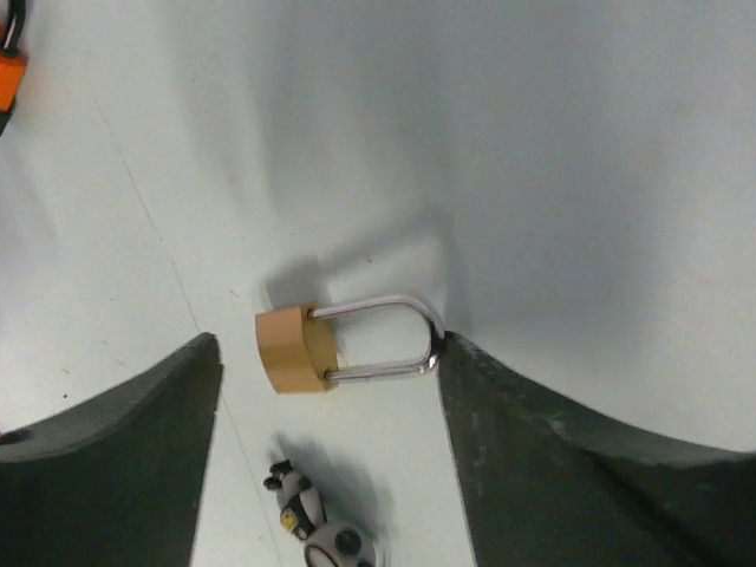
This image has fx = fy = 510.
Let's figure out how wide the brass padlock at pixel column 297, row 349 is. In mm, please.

27 mm

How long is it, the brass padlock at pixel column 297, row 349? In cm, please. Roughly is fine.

close to 6 cm

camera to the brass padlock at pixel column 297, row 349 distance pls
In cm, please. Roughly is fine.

17 cm.

